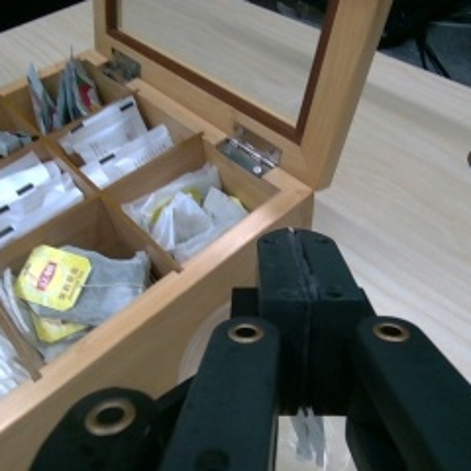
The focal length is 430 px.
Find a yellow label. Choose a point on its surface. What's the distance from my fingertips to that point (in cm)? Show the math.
Where the fingertips would meet: at (288, 259), depth ≈ 11.2 cm
Yellow label: at (53, 273), depth ≈ 20.8 cm
Ahead = object depth - fingertip depth = 20.8 - 11.2 = 9.6 cm
Right of the fingertips ≈ -10.7 cm
Down from the fingertips ≈ 1.2 cm
Total distance = sqrt(ahead^2 + right^2 + down^2) = sqrt(9.6^2 + (-10.7)^2 + 1.2^2) = 14.4 cm
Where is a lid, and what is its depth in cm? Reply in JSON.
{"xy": [261, 69], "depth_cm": 43.7}
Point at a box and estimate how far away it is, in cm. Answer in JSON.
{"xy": [271, 150], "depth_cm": 23.4}
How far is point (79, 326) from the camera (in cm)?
20.3
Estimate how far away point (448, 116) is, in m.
0.377
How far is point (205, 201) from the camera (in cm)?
25.1
